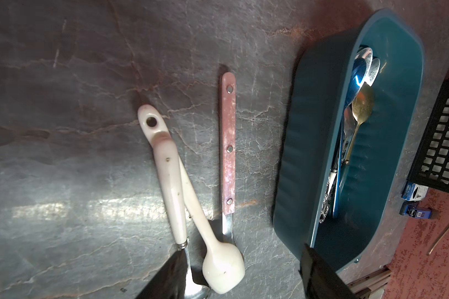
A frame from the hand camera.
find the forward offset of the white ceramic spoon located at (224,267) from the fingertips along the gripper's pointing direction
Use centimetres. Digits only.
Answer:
4.3
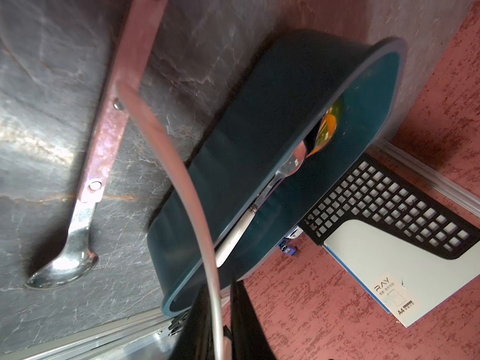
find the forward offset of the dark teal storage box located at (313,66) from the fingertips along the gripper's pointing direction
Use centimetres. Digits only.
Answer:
5.8
